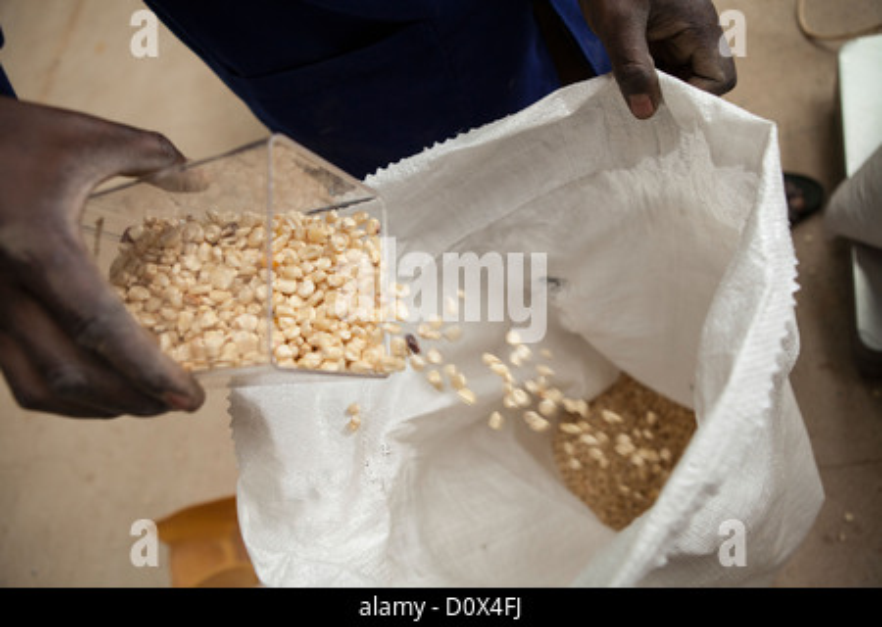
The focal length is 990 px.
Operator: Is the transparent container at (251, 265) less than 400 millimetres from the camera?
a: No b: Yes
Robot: a
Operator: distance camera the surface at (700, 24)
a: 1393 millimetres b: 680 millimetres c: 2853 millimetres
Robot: b
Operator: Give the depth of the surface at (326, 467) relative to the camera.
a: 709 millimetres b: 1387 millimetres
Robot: a
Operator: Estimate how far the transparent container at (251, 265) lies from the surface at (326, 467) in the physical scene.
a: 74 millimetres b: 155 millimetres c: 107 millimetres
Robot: b
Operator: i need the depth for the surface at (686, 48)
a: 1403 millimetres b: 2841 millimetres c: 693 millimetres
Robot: c
